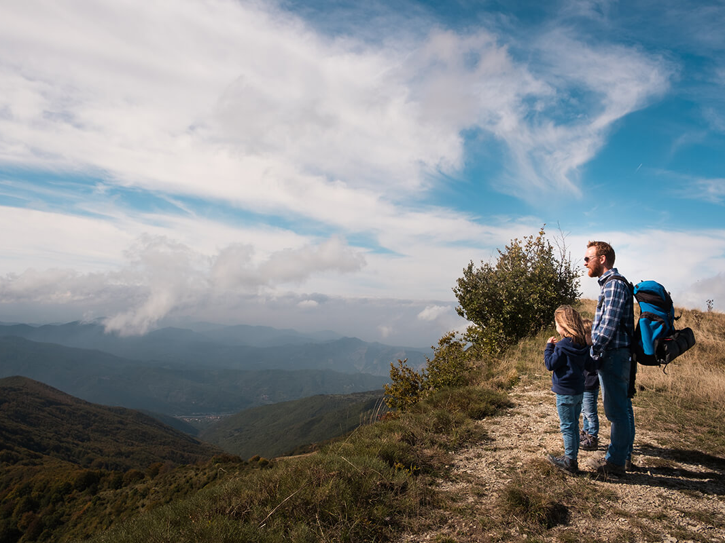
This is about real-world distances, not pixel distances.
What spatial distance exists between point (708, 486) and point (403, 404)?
6.95 m

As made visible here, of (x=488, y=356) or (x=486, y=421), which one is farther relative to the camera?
(x=488, y=356)

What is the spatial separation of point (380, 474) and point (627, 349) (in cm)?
331

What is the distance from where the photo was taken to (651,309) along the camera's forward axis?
430 centimetres

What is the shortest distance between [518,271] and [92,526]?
51.3 m

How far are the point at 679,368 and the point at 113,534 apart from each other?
1274 cm

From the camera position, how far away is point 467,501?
3.99 meters

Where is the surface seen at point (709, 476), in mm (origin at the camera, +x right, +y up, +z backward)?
(4267, -2531, -4438)

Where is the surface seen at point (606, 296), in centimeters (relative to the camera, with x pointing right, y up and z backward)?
(297, -32, -438)

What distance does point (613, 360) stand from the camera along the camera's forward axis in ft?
14.1

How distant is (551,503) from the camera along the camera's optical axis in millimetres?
3637

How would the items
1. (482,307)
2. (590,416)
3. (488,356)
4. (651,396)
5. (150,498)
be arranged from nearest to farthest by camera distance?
(590,416)
(651,396)
(488,356)
(482,307)
(150,498)

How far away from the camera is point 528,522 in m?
3.48

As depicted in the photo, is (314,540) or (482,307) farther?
(482,307)

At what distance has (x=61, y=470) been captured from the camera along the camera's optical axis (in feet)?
250

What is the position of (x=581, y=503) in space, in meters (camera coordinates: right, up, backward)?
(2.32, -2.46, -3.79)

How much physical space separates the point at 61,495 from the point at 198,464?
30.3 meters

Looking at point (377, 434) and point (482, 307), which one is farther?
point (482, 307)

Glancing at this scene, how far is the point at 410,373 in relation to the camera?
1130 cm

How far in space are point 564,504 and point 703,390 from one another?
631cm

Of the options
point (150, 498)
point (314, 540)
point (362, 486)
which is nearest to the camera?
point (314, 540)

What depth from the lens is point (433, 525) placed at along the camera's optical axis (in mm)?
3602

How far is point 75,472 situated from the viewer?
220 feet
